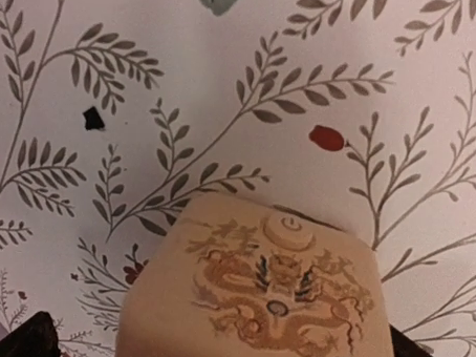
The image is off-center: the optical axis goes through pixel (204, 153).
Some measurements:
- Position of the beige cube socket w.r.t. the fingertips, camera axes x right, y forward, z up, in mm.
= (9, -28, 22)
